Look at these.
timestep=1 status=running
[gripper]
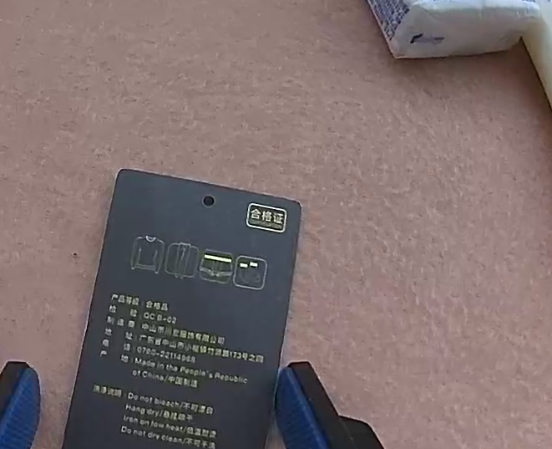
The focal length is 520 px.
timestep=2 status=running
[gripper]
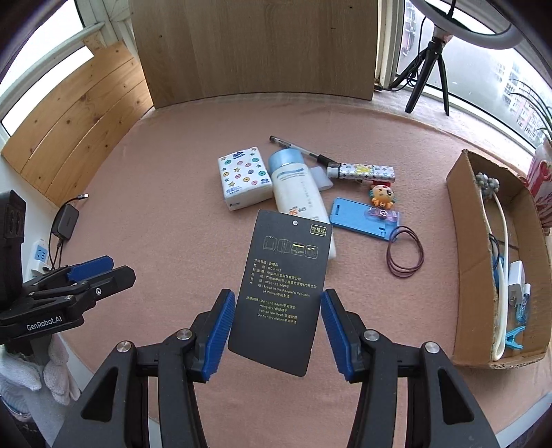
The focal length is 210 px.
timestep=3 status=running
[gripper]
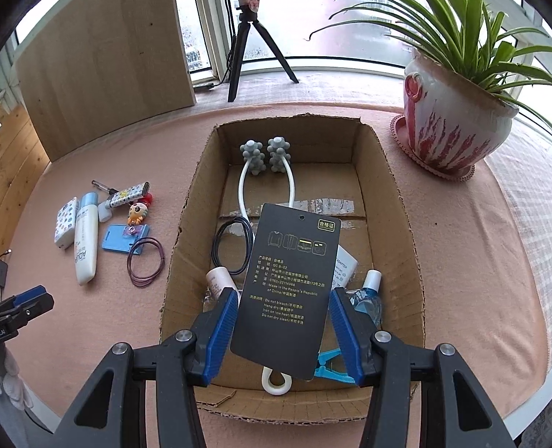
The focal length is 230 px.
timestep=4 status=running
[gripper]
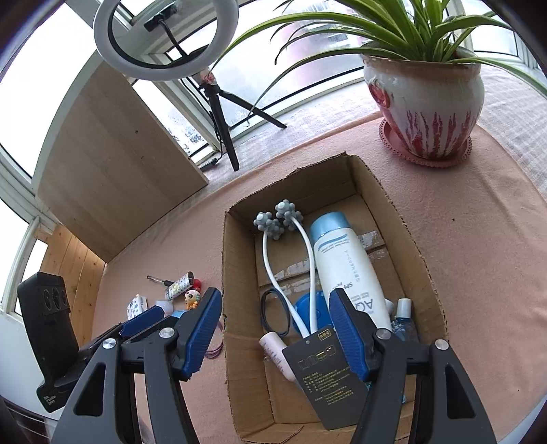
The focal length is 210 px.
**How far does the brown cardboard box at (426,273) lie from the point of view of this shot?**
11.7 centimeters

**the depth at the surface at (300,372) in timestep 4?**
15.2 centimeters

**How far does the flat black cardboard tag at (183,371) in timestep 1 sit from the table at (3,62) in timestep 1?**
10.8 centimeters

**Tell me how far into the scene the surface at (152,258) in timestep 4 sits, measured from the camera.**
42.2 centimeters

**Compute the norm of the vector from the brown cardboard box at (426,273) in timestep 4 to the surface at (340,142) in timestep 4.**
26.4 centimeters

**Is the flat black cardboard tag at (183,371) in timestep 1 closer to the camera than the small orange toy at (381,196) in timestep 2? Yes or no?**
Yes

